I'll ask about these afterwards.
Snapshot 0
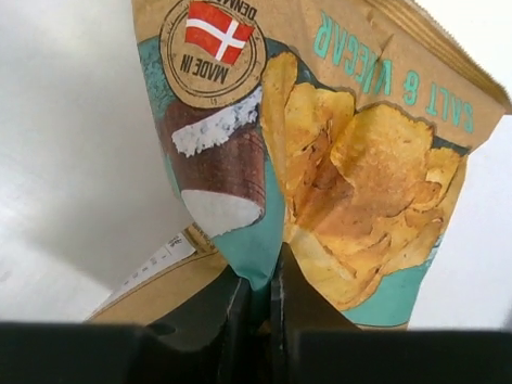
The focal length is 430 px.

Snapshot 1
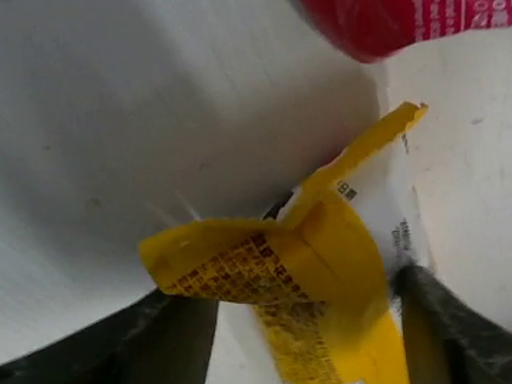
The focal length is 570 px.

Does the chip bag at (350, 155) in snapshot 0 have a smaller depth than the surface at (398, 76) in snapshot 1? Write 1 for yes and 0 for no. 0
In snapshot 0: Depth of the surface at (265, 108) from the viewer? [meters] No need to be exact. 0.11 meters
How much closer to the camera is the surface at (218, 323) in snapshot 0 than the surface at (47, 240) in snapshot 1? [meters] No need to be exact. 0.06 meters
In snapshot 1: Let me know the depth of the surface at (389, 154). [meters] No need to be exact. 0.12 meters
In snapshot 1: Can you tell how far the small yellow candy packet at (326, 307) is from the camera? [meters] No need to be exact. 0.13 meters
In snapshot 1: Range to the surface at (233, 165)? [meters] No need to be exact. 0.13 meters
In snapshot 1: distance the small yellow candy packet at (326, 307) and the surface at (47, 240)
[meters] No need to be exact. 0.07 meters
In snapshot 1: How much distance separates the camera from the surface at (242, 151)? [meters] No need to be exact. 0.13 meters
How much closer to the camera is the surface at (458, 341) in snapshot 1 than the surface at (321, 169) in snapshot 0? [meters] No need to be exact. 0.06 meters
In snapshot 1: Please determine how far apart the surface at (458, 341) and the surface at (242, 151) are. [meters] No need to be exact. 0.07 meters
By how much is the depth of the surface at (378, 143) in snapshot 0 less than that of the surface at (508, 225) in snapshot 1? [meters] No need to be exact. 0.02 meters
